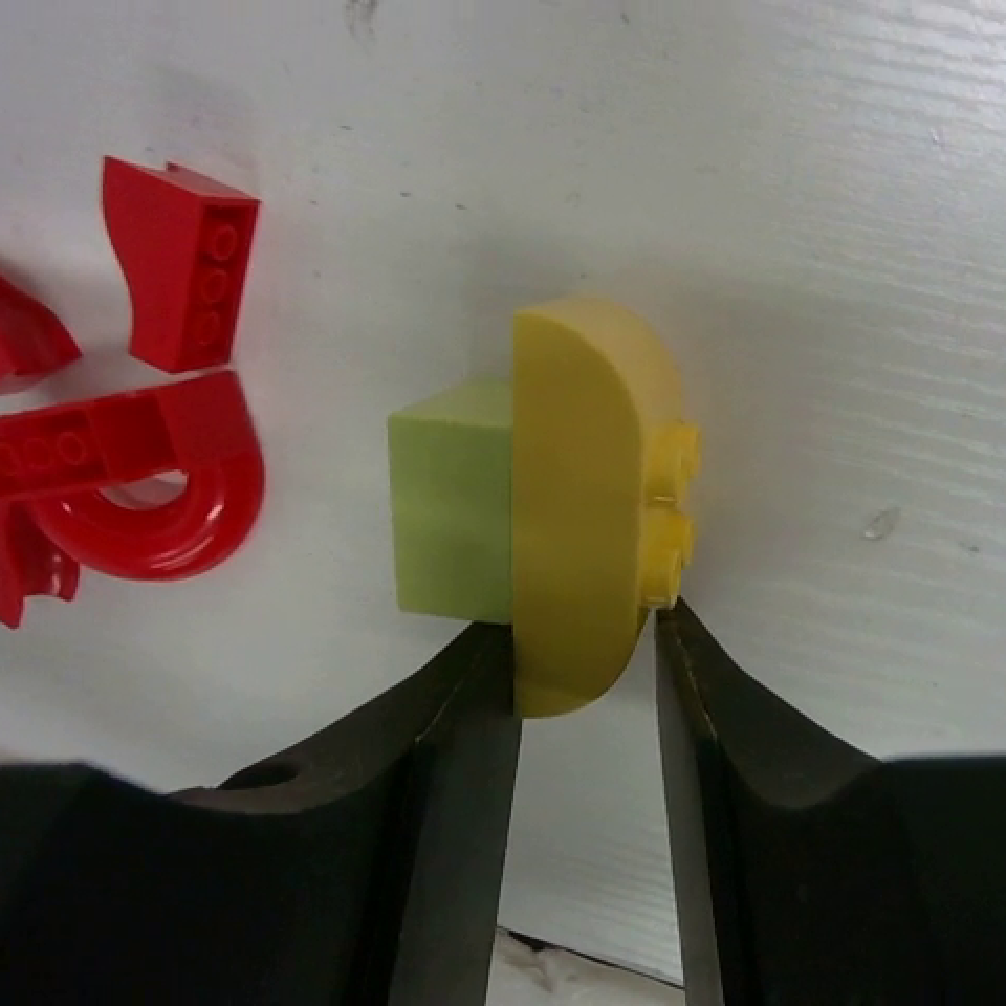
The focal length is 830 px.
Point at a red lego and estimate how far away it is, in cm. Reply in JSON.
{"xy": [183, 229], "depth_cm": 13.6}
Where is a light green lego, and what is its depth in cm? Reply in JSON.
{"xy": [453, 439], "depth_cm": 11.8}
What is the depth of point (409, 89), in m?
0.135
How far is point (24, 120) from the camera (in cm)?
15.2
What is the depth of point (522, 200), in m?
0.136
